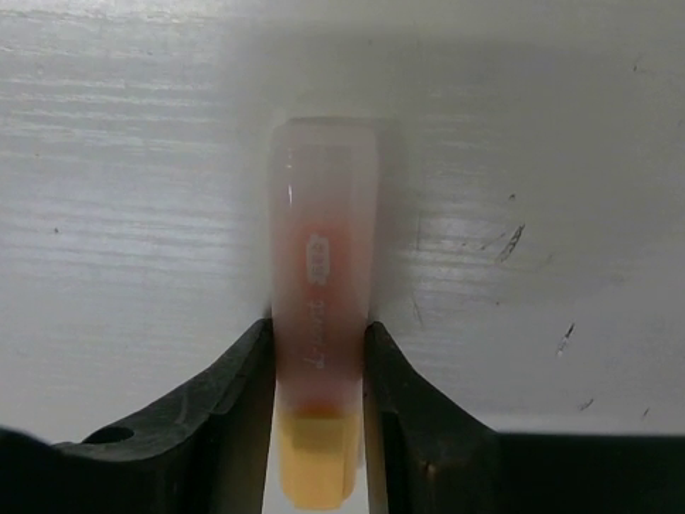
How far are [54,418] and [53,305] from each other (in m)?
0.044

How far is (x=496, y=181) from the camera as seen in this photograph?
0.128 metres

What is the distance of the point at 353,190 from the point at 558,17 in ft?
0.174

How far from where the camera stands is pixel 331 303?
13.2 cm

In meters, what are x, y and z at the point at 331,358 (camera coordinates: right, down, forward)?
(-0.003, 0.025, 0.138)

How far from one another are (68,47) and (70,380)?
0.094 metres

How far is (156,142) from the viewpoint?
4.78 inches

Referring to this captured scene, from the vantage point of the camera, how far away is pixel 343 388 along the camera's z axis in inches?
5.61

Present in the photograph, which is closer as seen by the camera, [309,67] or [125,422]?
[125,422]

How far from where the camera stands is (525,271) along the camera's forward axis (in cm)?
14.1

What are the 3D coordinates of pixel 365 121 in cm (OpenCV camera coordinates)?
(0.5, -2.9, 12.0)

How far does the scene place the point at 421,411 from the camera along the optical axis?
0.282ft

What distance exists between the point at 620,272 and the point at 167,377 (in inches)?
4.96

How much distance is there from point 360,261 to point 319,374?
0.032m

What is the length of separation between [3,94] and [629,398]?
182 mm

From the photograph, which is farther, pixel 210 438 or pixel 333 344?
pixel 333 344

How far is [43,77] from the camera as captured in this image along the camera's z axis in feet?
0.373

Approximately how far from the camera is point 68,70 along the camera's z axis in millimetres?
113

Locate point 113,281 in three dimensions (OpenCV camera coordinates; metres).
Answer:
(-0.058, 0.006, 0.141)

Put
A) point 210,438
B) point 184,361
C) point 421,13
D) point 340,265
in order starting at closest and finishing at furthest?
point 210,438, point 421,13, point 340,265, point 184,361

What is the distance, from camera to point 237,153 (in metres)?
0.123

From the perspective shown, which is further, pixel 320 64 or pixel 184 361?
pixel 184 361

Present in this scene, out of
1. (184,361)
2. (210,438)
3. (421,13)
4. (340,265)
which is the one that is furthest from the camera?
(184,361)
